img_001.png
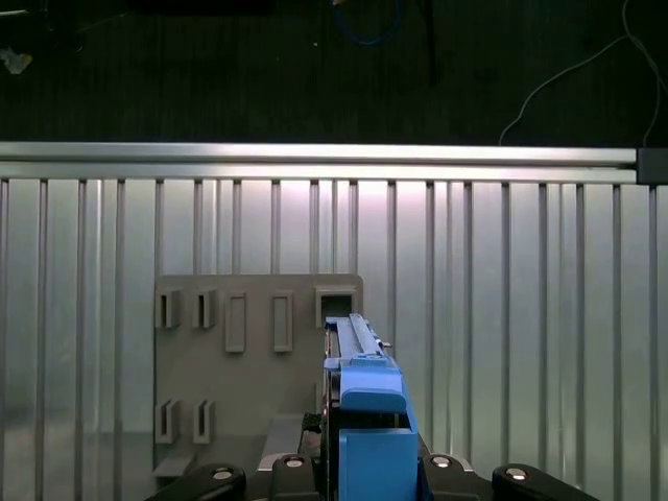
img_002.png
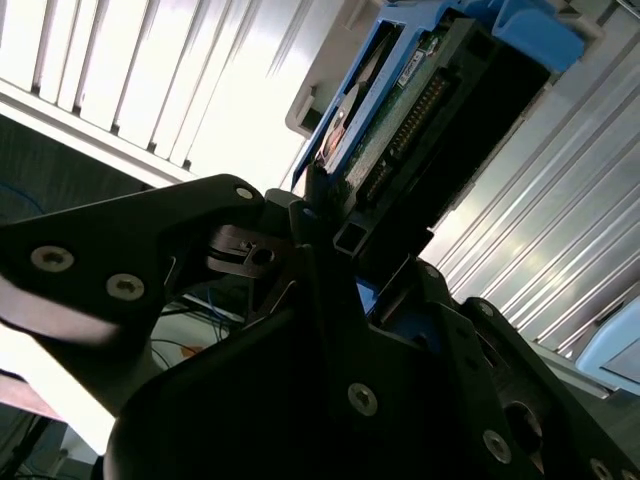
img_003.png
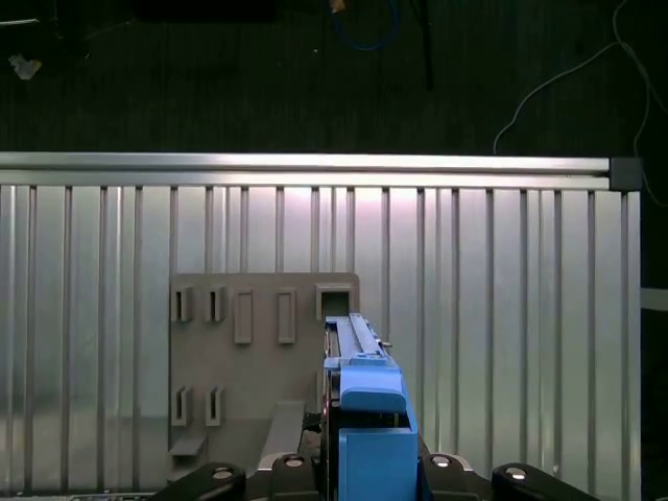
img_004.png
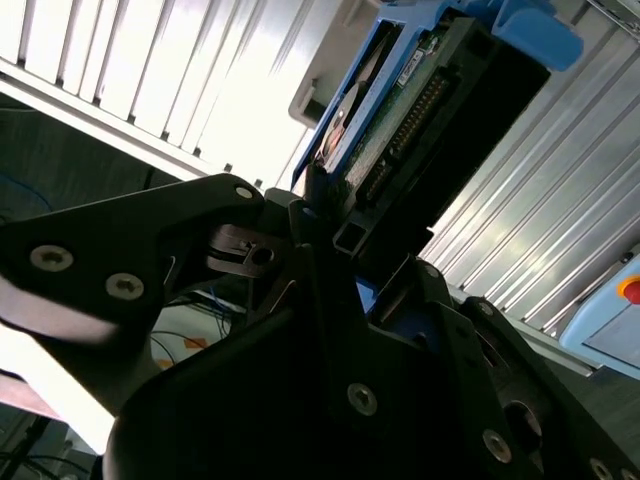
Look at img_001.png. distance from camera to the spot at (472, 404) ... 42.4 cm.
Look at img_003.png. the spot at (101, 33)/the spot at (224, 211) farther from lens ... The spot at (101, 33).
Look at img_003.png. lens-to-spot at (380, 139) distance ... 123.2 cm.
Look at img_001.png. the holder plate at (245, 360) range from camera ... 41.0 cm.
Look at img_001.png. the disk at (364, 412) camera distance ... 11.1 cm.
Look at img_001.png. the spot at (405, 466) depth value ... 10.5 cm.
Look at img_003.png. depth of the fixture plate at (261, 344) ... 45.1 cm.
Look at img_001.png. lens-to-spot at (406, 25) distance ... 120.2 cm.
